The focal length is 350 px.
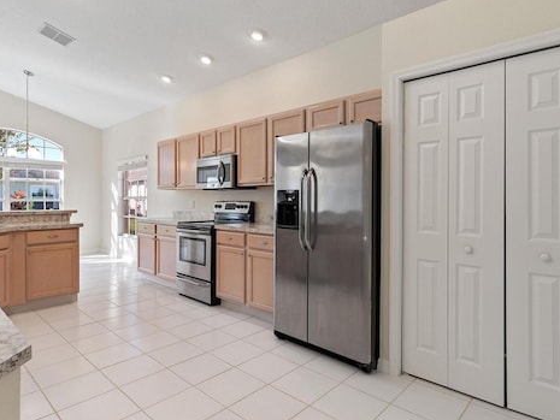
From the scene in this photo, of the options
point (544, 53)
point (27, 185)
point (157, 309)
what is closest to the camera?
point (544, 53)

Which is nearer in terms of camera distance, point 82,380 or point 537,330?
point 537,330

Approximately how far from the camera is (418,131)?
2.42 meters

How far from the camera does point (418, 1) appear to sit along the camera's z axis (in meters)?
2.53

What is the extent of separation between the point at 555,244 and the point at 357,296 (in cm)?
123

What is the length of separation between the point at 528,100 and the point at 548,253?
89cm

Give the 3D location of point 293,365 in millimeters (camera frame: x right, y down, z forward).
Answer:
(100, 1161, 2654)

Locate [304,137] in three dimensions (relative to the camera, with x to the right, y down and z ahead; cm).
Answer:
(20, -61, 286)

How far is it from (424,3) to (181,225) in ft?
11.3

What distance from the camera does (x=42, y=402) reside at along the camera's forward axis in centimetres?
215

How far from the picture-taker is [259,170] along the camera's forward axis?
12.9 ft

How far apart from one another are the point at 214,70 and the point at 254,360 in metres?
3.37

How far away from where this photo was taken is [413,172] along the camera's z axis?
8.05ft

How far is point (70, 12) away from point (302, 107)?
2.62m

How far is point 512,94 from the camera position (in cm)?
206

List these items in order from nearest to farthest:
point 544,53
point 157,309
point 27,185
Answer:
point 544,53, point 157,309, point 27,185

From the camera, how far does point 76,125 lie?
744 centimetres

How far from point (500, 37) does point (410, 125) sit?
2.37 ft

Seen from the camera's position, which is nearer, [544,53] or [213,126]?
[544,53]

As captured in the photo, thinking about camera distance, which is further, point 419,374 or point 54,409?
point 419,374

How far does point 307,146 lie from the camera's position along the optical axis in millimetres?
2827

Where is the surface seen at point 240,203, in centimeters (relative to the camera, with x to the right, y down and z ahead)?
(-51, -9, 445)

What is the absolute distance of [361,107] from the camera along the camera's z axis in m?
3.02
